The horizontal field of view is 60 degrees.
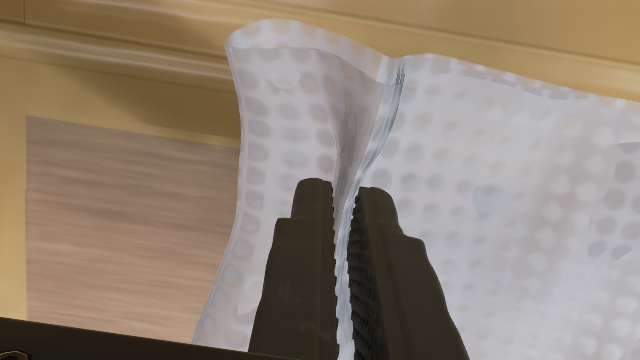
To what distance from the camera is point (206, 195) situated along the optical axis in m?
0.205

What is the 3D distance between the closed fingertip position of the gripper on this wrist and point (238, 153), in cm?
4.4

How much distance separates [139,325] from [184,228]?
48 millimetres

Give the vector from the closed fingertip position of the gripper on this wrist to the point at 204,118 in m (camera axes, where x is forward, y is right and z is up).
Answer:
(0.010, -0.047, 0.034)

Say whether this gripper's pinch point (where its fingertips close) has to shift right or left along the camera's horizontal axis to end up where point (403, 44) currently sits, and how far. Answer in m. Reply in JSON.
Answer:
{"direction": "right", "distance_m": 0.021}

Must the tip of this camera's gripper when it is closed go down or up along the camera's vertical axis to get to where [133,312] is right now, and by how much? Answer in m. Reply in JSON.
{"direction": "down", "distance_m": 0.041}

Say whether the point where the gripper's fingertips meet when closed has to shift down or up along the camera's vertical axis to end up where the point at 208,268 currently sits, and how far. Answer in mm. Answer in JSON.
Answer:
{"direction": "down", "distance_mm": 22}

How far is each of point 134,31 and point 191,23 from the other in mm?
19

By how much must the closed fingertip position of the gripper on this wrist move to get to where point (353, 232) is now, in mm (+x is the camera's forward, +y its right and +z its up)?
(-14, 4, -4)

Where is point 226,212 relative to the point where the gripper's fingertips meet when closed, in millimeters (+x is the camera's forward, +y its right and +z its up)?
(22, -41, 0)

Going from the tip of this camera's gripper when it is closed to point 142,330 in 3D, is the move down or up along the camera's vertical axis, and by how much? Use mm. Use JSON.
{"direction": "down", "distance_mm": 49}

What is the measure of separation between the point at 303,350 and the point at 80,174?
0.466 ft

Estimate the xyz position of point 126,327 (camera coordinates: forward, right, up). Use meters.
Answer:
(0.223, -0.078, -0.059)

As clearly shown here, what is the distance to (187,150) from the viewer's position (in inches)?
7.84

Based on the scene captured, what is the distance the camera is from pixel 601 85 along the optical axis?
18.8 centimetres

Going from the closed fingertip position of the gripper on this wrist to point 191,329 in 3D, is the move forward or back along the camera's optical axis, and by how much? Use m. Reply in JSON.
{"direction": "forward", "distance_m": 0.038}

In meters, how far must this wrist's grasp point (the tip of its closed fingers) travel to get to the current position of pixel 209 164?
0.052

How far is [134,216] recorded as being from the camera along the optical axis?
208 millimetres

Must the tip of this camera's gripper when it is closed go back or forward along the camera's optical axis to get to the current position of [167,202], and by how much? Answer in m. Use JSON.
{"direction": "forward", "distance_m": 0.021}

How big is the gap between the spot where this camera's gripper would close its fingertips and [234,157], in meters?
0.045
